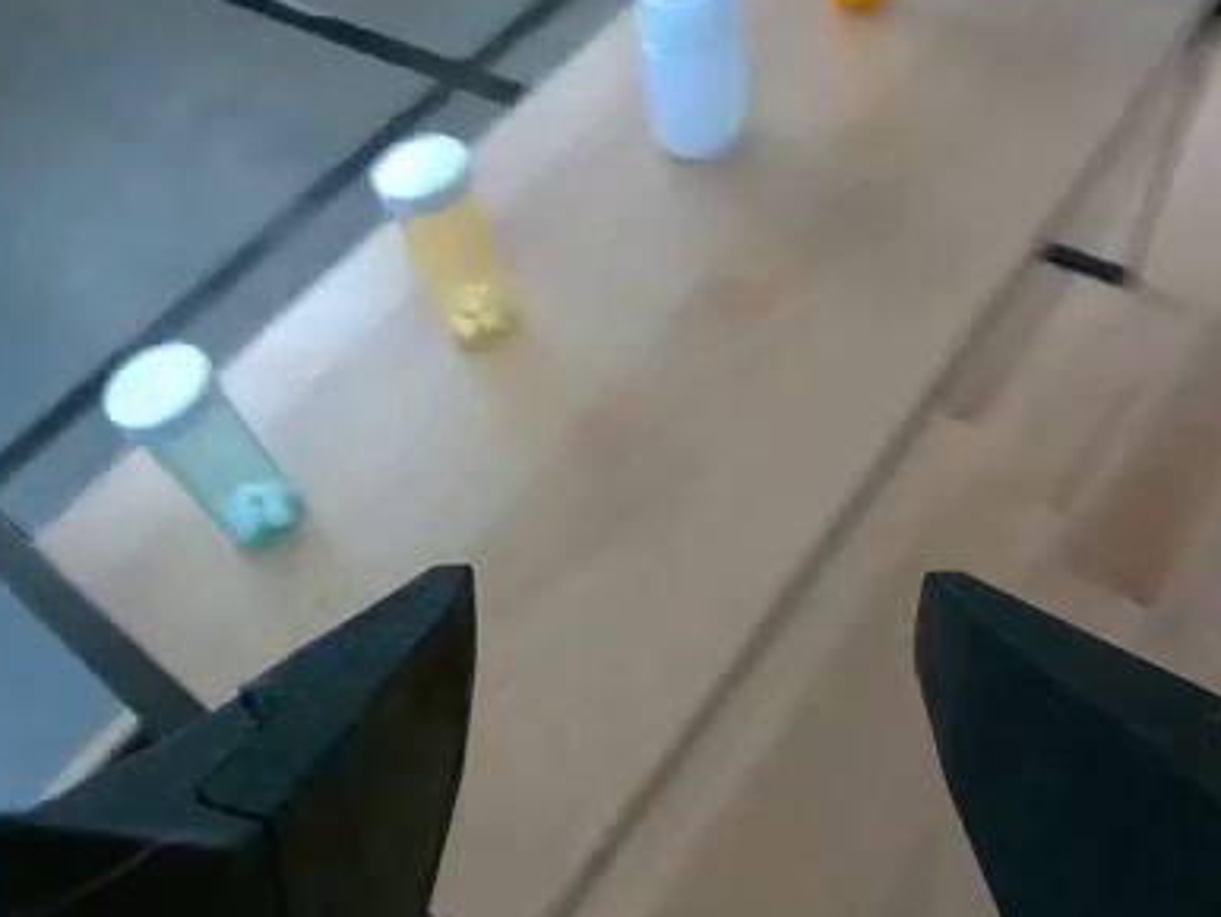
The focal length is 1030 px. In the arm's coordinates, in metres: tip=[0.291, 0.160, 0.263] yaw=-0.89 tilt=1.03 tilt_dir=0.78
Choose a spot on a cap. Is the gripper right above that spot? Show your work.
Cap: pixel (422, 166)
Spot straight below the gripper: below the image
Error right in the image ≈ -0.076 m
Error up in the image ≈ 0.178 m
Image right, in the arm's axes = (cos(yaw), sin(yaw)) = (cos(-0.89), sin(-0.89)) = (0.629, -0.777)
Image up, in the arm's axes = (-sin(yaw), cos(yaw)) = (0.777, 0.629)
Move = error right · image right + error up · image up = -0.076 · (0.629, -0.777) + 0.178 · (0.777, 0.629) = (0.091, 0.171) m
Goal = tip + move = (0.291, 0.160) + (0.091, 0.171) = (0.382, 0.331) m
Length of the move = √(0.091² + 0.171²) = 0.194 m
Lined up (within 0.02 m)? 0.194 ≥ 0.02, so no
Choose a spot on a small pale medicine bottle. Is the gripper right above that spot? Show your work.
Small pale medicine bottle: pixel (169, 412)
Spot straight below the gripper: below the image
Error right in the image ≈ -0.129 m
Error up in the image ≈ 0.102 m
Image right, in the arm's axes = (cos(yaw), sin(yaw)) = (cos(-0.89), sin(-0.89)) = (0.629, -0.777)
Image up, in the arm's axes = (-sin(yaw), cos(yaw)) = (0.777, 0.629)
Move = error right · image right + error up · image up = -0.129 · (0.629, -0.777) + 0.102 · (0.777, 0.629) = (-0.002, 0.164) m
Goal = tip + move = (0.291, 0.160) + (-0.002, 0.164) = (0.289, 0.324) m
Length of the move = √((-0.002)² + 0.164²) = 0.164 m
Lined up (within 0.02 m)? 0.164 ≥ 0.02, so no
